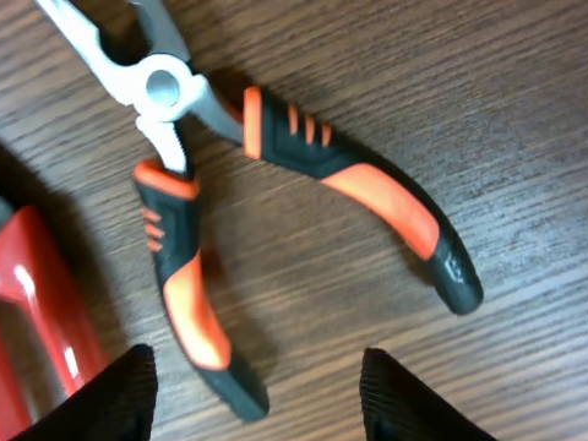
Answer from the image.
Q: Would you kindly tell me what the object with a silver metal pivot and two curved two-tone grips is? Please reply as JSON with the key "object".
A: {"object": "pliers"}
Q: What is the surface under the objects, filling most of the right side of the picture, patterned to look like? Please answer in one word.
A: Wood
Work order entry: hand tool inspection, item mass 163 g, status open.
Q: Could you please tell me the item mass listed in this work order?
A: It is 163 g.
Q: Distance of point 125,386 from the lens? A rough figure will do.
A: 0.07 m
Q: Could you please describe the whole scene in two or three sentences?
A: An open hand tool with a silver metal head and black-and-orange handles lies on a brown surface with a wood-like grain. Shiny red handle-like shapes are partly visible at the left edge. Two dark, blurry gripper tips show at the bottom of the picture.
